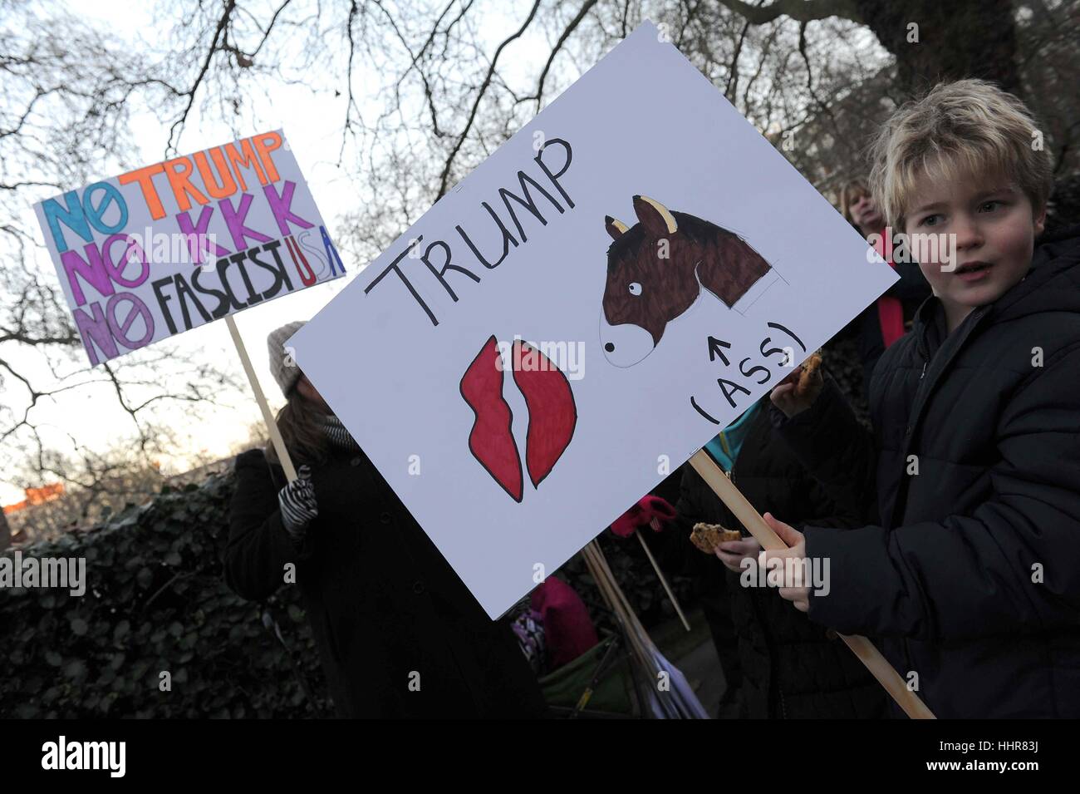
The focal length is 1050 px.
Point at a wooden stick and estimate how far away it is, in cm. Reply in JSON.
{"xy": [777, 544], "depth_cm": 135.8}
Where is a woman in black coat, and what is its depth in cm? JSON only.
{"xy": [366, 576], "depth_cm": 189.1}
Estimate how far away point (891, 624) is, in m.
1.258
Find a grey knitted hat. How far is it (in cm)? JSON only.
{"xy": [283, 357], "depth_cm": 194.3}
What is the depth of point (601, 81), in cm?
142.9
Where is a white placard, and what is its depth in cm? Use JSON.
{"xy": [583, 317], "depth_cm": 142.3}
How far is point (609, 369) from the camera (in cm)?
140.3
